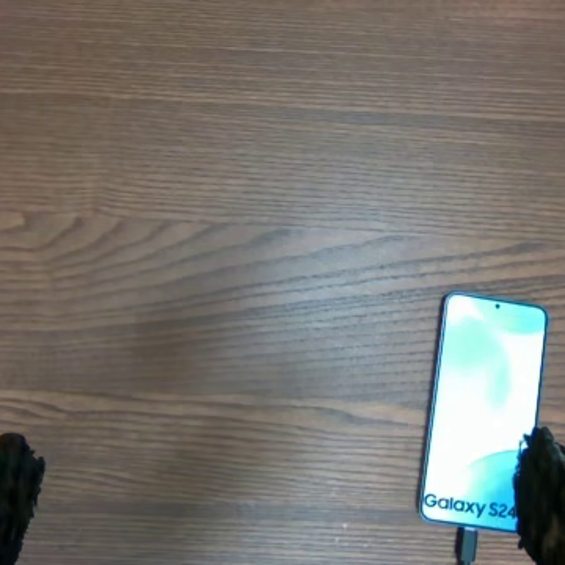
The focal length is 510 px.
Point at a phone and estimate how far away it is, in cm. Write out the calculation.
Position in the image: (493, 330)
Endpoints: (469, 527), (498, 299)
Apparent span = sqrt((498 - 469)^2 + (527 - 299)^2) = 230 px
Real span ≈ 15.7 cm
Depth = focal length * real span / apparent span = 510 * 15.7 / 230 = 34.8 cm
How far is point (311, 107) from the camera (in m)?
0.377
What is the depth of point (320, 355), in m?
0.359
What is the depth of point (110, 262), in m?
0.357
